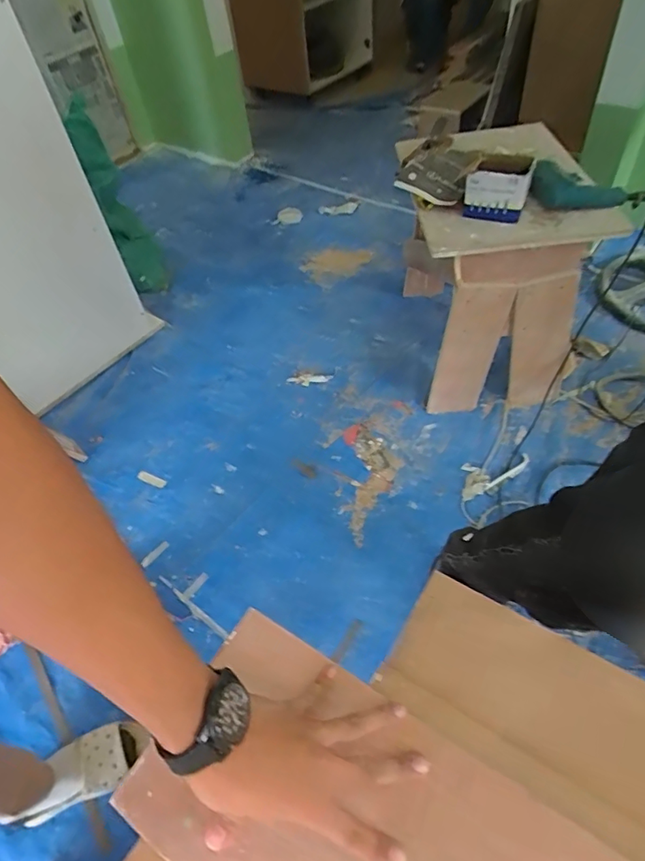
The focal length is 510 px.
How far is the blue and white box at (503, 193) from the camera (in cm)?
118.1
